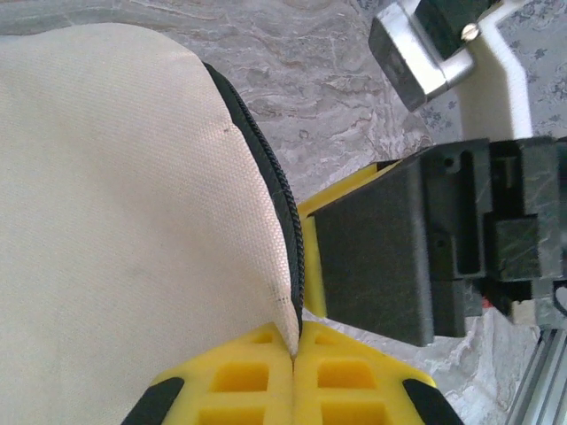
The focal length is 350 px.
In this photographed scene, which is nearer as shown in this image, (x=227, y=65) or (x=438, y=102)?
(x=227, y=65)

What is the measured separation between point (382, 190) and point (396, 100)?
44.5cm

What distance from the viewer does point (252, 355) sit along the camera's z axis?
7.3 centimetres

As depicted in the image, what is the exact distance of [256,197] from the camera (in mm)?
89

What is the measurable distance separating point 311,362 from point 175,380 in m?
0.03

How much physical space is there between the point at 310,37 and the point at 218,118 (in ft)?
1.30

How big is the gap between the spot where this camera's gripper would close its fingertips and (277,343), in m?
0.02

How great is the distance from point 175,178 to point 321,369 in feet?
0.23

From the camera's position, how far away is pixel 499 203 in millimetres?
110

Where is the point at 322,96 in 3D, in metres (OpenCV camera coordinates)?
(0.041, -0.140, 0.418)

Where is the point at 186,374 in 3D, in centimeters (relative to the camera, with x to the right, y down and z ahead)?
(-1.9, 3.0, 6.5)

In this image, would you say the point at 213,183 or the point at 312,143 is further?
the point at 312,143

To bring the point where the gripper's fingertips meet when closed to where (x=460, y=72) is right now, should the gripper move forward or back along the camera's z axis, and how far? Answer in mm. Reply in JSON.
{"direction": "forward", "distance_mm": 35}

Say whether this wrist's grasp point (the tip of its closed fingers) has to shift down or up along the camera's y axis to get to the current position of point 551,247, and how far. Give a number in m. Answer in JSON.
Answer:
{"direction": "up", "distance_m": 0.025}

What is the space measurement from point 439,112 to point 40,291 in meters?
0.57

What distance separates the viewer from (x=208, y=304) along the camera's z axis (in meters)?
0.14

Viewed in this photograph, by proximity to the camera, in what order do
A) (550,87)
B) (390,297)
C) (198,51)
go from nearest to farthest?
1. (390,297)
2. (198,51)
3. (550,87)

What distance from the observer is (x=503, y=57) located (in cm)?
11.9

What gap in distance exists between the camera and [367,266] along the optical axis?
0.11m

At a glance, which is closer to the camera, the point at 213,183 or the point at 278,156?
the point at 213,183

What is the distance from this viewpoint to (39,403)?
186 millimetres

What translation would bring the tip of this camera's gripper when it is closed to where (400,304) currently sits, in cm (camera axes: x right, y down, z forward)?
(3.4, -0.6, 1.7)

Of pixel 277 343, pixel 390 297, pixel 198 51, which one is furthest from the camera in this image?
pixel 198 51

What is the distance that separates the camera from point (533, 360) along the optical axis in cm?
51.1

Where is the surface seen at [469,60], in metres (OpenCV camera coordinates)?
(0.067, -0.056, 0.126)

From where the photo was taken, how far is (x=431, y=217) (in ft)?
0.36

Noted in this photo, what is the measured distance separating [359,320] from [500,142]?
7.3 cm
